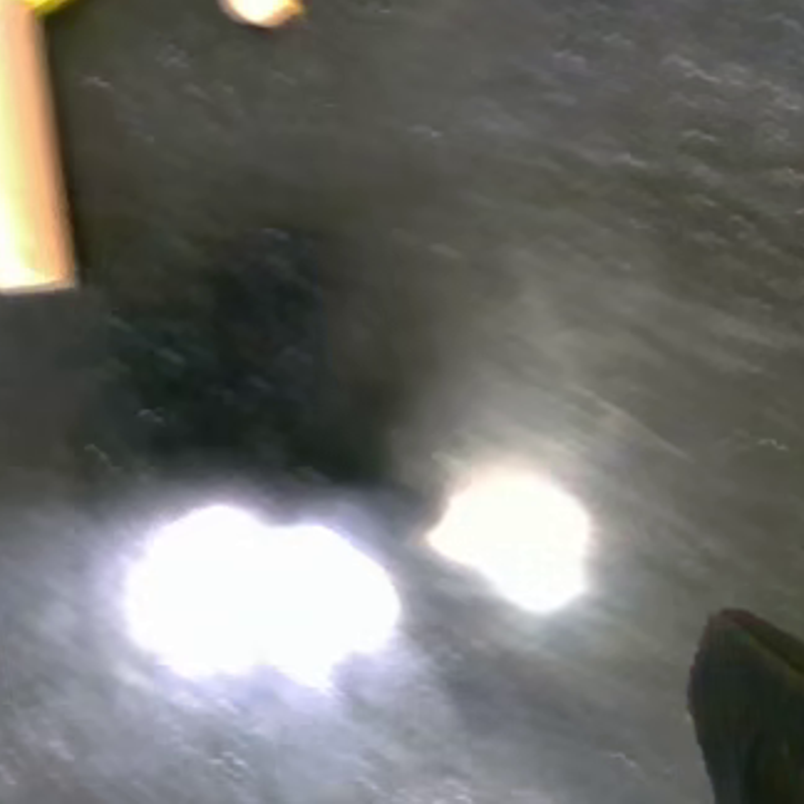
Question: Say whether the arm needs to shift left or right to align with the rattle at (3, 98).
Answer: Left.

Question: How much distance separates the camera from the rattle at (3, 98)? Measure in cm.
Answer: 15.1 cm.

